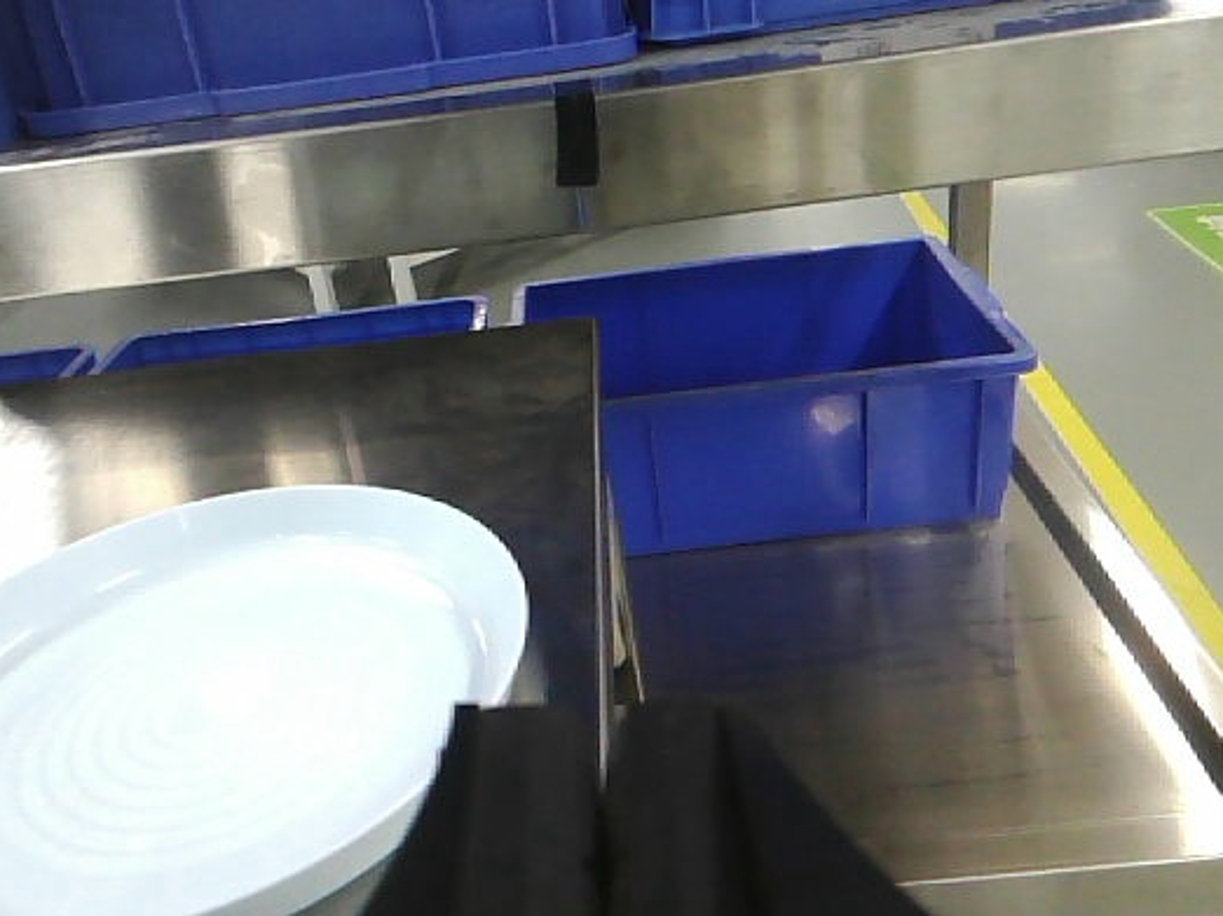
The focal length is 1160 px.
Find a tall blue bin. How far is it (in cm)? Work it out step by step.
Position in the image: (151, 31)
Endpoints: (33, 39), (633, 39)
Apparent size = 633 - 33 = 600 px
Physical size ≈ 34.1 cm
Depth = focal length · physical size / apparent size = 1160 · 34.1 / 600 = 65.9 cm
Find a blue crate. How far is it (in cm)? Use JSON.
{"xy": [795, 394], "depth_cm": 105.6}
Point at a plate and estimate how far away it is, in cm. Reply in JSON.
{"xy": [169, 734], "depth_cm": 32.3}
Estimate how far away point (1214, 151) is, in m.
0.504
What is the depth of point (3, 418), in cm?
54.6
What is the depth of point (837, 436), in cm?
108.3
